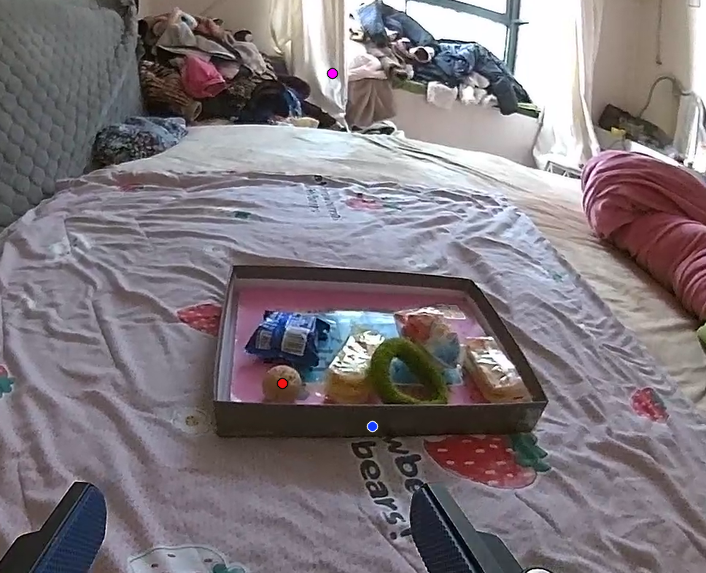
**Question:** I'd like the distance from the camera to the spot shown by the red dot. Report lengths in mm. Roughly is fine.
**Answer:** I'd say 364 millimetres.

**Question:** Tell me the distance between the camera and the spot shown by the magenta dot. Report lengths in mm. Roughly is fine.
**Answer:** Looks like 2416 millimetres.

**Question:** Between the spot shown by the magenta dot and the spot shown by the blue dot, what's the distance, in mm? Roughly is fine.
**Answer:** It comes to 2464 millimetres.

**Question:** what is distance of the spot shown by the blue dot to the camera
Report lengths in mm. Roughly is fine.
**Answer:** The depth is 361 millimetres.

